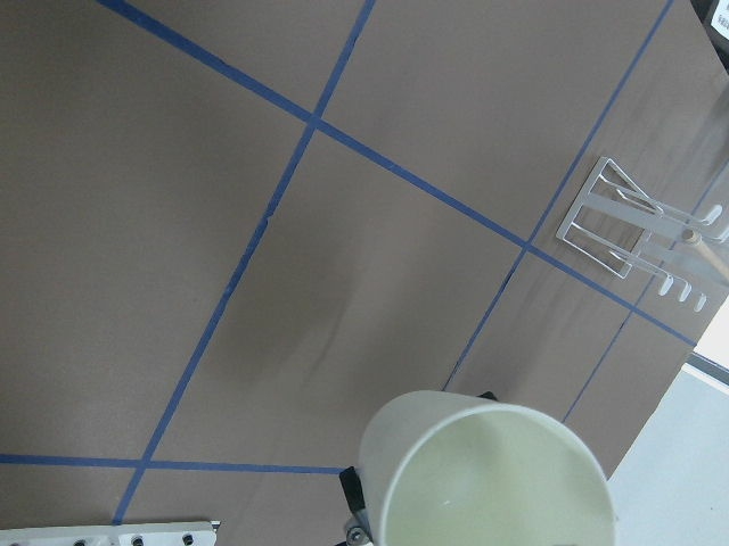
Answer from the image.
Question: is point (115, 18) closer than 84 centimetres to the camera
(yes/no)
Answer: Yes.

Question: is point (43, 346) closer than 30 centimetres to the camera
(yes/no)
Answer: No.

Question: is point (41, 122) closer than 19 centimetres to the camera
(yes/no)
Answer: No.

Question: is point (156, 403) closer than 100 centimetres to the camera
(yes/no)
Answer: Yes.

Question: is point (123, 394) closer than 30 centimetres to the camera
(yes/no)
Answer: No.

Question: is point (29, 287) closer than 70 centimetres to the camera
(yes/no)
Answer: Yes.

